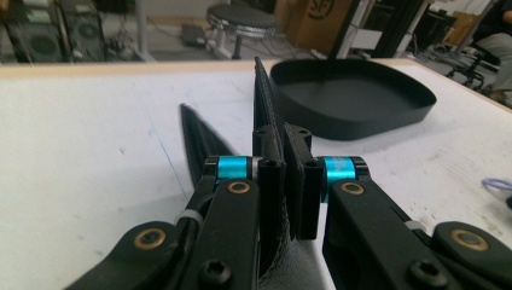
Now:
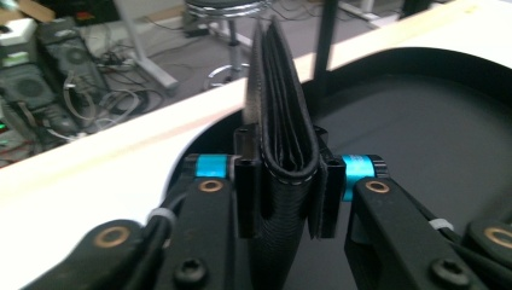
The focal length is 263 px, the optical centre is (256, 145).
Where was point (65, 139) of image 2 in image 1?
hidden
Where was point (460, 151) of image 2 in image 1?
[389, 108]
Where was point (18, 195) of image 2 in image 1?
[171, 71]
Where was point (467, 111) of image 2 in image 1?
[395, 97]
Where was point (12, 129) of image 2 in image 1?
hidden
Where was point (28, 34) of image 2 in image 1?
out of view
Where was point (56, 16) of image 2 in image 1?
out of view
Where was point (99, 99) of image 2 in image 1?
hidden
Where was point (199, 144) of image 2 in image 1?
[275, 68]
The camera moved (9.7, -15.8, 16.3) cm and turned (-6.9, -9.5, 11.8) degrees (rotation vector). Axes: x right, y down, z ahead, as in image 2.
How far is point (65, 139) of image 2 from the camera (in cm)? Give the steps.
In image 1: hidden, so can't triangulate
Depth ≈ 113.4 cm
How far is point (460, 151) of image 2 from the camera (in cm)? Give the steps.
In image 1: (389, 108)
Lens distortion: small
Corrected for the turn = (389, 108) rotated by (6.9, 9.5, -11.8) degrees = (439, 34)
Disparity in y = 34 − 151 = -117 px
Pixels from centre = 34 − 145 = -111 px
Depth = (focal length × move down − pixels from centre × move ahead) / disparity = (263 × (-15.8) − (-111) × 16.3) / (-117) = (-4155.4 − (-1809.3)) / (-117) = -2346.1 / (-117) = 20.1 cm
